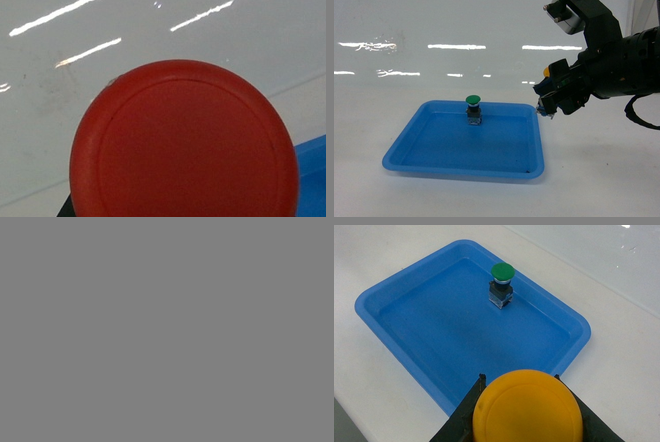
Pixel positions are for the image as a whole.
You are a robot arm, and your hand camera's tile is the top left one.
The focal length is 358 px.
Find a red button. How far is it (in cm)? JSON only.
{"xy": [185, 171], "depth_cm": 5.8}
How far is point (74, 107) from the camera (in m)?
0.592
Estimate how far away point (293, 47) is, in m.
0.570
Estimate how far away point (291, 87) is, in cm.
57.3
